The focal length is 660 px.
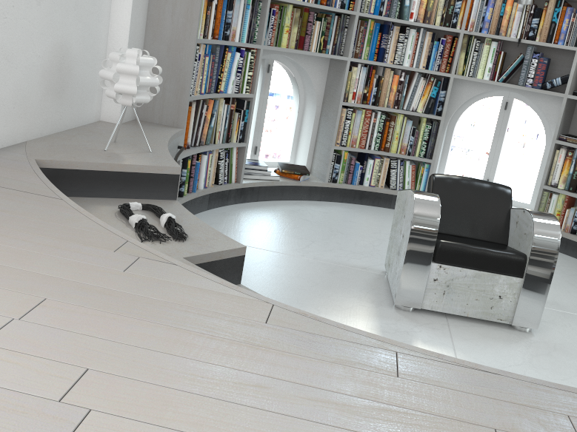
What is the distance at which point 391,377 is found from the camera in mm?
1573

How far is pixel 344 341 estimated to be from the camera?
171 centimetres

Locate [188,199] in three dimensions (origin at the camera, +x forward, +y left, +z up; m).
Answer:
(4.70, 0.72, 0.12)

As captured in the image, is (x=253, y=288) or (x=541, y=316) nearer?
(x=253, y=288)

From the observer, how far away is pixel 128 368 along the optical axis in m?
1.41

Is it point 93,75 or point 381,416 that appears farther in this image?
point 93,75

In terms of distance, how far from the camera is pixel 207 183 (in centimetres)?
496

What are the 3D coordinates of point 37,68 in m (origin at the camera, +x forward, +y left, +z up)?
(3.19, 1.24, 0.73)

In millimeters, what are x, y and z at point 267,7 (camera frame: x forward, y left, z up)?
(4902, 157, 1579)

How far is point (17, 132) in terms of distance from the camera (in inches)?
123

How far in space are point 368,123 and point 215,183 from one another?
1.55 meters

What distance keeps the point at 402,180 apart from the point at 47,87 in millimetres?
3521

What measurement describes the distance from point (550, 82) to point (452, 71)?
0.80m

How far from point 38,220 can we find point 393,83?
4.13 meters

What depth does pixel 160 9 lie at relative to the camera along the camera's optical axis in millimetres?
4131

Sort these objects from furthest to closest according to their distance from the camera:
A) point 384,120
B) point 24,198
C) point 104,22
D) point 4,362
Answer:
point 384,120 → point 104,22 → point 24,198 → point 4,362

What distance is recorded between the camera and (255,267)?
404cm

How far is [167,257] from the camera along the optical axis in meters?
2.07

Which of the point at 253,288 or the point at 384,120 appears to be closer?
the point at 253,288

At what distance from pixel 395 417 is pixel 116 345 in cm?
63

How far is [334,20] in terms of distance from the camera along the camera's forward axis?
215 inches

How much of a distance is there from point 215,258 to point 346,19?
3.43m

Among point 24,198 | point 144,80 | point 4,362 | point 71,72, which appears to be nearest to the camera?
point 4,362
